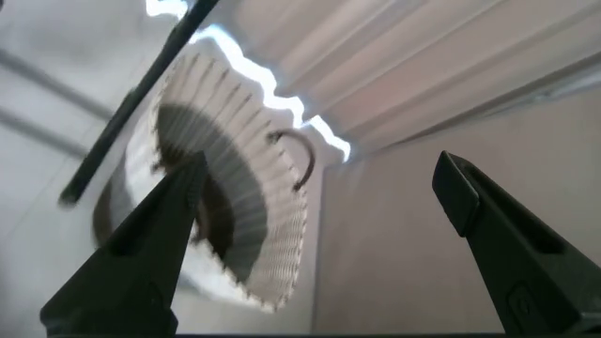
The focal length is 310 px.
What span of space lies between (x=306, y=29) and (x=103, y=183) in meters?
0.940

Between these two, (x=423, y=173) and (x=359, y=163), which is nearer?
(x=423, y=173)

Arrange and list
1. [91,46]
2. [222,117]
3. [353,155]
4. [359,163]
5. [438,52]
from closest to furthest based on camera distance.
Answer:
[222,117], [91,46], [438,52], [359,163], [353,155]

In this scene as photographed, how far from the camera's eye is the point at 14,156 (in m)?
0.723

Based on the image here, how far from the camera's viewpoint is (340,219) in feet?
4.428

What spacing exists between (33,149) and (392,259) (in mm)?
1130

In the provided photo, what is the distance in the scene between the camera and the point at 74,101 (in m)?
0.851

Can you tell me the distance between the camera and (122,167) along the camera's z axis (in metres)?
0.586

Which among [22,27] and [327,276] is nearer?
[22,27]

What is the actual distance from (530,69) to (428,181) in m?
0.620

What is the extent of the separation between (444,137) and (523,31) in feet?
1.504

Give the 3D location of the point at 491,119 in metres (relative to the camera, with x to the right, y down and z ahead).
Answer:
(0.733, -0.179, 1.154)

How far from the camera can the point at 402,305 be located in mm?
987

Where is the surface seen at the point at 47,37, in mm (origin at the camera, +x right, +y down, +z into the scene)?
(-729, -372, 862)

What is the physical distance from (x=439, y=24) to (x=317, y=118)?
711mm

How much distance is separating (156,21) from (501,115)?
1.364 m

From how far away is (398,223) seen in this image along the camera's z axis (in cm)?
115.8

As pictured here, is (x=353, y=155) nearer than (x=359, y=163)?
No

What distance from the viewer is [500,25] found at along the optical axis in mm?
1101

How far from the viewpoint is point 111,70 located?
3.149ft

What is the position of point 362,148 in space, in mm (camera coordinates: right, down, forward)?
(356, -102, 1748)

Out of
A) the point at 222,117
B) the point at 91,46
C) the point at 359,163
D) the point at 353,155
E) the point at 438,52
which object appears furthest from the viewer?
the point at 353,155

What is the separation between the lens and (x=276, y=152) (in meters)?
0.733
